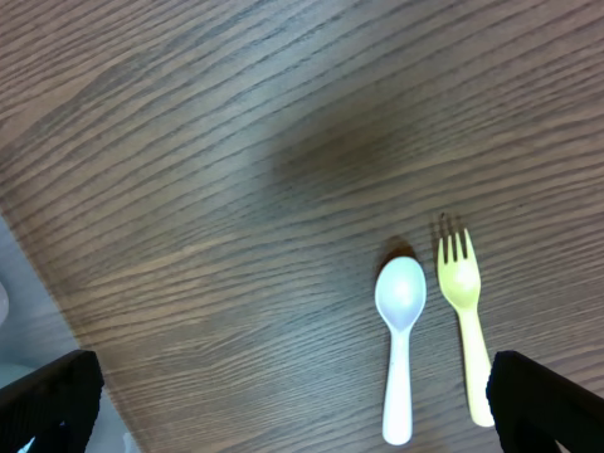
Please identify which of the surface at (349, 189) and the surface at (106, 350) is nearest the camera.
The surface at (349, 189).
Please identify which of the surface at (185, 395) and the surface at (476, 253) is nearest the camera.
The surface at (476, 253).
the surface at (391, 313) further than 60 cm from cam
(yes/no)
No.
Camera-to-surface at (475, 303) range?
26.8 cm.
